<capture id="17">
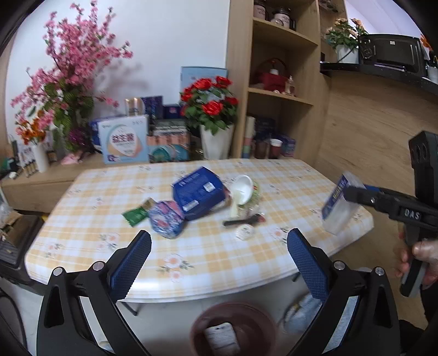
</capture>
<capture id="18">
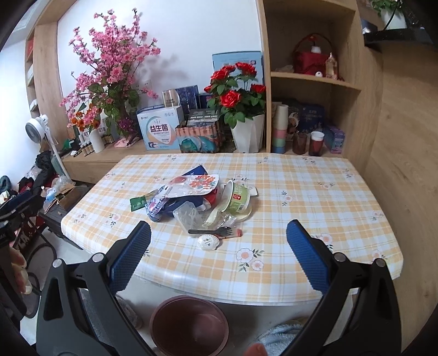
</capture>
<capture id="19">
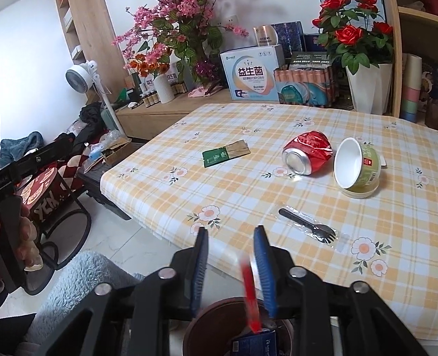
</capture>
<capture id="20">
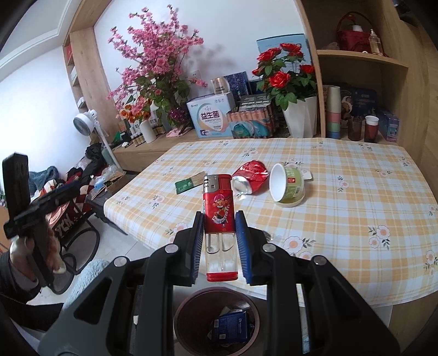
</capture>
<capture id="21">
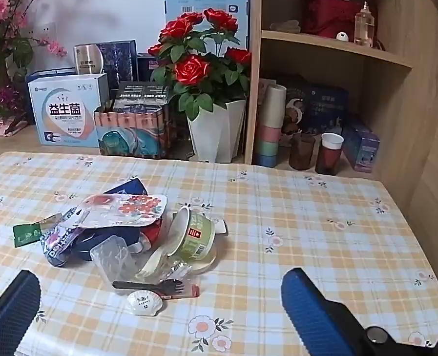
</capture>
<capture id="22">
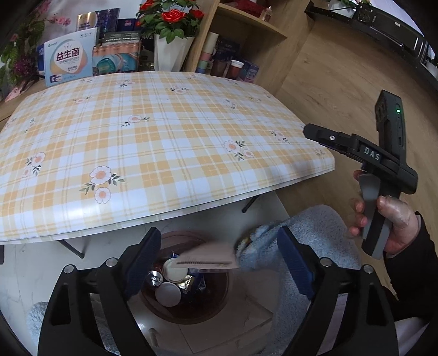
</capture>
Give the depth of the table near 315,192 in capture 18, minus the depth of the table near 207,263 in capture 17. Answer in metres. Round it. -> 0.17
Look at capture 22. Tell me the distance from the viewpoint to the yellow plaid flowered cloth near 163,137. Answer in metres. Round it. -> 0.32
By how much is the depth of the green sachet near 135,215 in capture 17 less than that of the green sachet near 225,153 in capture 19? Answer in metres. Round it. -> 0.10
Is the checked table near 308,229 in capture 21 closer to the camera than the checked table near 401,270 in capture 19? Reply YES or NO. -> NO
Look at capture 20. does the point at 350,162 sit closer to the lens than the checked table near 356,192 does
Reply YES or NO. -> NO
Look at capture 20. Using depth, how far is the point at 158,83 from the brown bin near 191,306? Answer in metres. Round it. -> 1.27
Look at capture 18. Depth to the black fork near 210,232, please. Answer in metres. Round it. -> 0.39
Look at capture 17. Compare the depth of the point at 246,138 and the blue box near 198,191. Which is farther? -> point at 246,138
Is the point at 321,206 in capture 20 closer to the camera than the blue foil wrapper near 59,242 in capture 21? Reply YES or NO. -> YES
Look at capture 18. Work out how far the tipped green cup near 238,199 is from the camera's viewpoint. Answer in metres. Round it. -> 0.42
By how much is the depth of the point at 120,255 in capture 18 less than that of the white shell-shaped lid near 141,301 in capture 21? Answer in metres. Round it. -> 0.33
